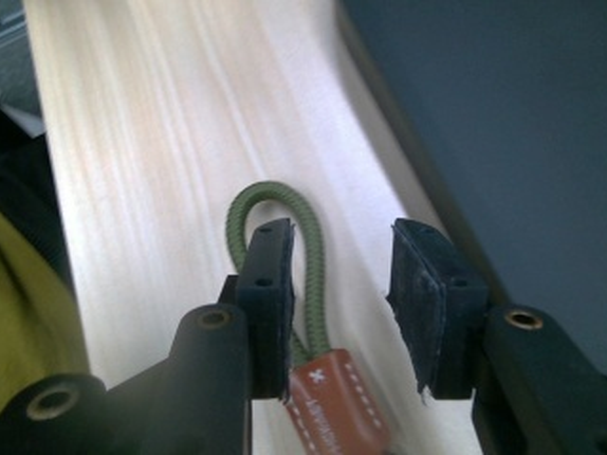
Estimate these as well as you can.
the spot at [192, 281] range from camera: 15.5 cm
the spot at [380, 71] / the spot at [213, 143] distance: 7.3 cm
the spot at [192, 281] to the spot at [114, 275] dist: 3.3 cm
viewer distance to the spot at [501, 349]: 6.2 cm
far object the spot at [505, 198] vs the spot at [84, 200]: the spot at [84, 200]
